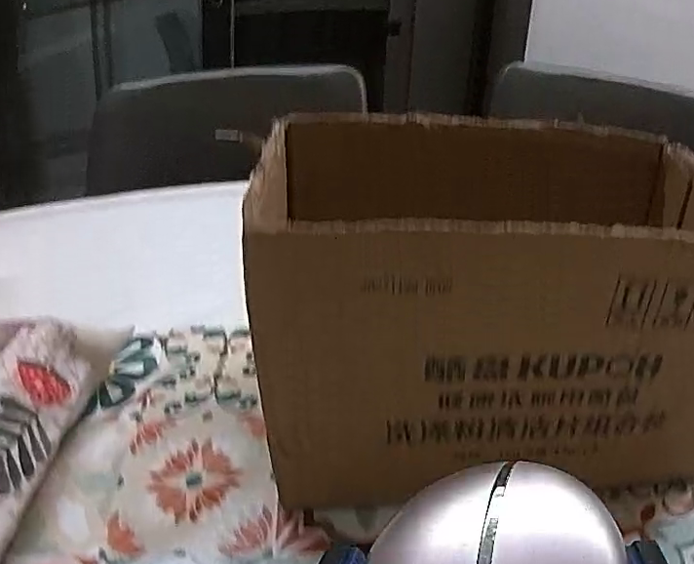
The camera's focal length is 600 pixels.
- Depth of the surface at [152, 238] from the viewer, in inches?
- around 22.2 inches
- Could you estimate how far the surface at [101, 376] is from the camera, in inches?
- around 14.4 inches
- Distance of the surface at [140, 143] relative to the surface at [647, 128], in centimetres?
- around 70.5 centimetres
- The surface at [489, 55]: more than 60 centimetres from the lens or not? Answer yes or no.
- yes
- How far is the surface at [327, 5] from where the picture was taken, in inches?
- around 118.1 inches
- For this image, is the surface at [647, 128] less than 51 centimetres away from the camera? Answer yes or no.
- no
